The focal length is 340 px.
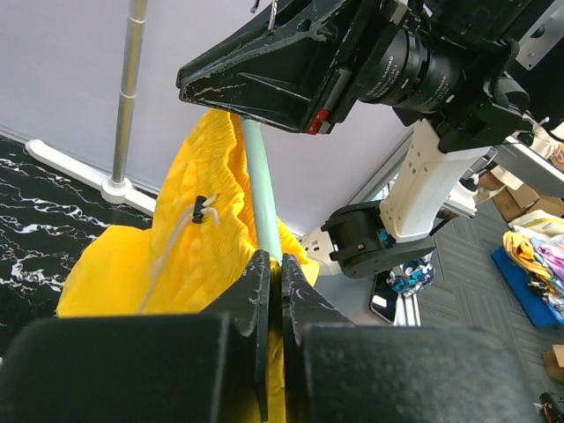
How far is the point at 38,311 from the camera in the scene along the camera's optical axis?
534 mm

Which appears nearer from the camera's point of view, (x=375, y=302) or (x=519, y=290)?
(x=375, y=302)

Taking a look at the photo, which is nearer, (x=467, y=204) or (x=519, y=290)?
(x=467, y=204)

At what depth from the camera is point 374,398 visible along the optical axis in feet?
0.111

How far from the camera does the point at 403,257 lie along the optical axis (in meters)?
0.472

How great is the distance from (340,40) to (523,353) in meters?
2.673

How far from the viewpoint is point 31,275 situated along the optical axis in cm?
56.0

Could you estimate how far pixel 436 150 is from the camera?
13.08 inches

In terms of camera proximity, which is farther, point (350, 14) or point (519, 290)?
point (519, 290)

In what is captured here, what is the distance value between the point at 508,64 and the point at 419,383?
0.293 m

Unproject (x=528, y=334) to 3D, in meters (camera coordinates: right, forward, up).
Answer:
(1.665, 2.308, -0.814)

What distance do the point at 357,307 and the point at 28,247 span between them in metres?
0.670

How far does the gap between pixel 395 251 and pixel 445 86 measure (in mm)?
249

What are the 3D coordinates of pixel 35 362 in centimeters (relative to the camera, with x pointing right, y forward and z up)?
(-2.6, 3.6, -1.6)

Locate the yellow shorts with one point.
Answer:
(166,264)

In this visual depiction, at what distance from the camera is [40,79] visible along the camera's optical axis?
639mm

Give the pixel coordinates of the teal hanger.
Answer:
(263, 185)

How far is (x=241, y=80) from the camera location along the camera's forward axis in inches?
8.08

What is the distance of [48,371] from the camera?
0.035m
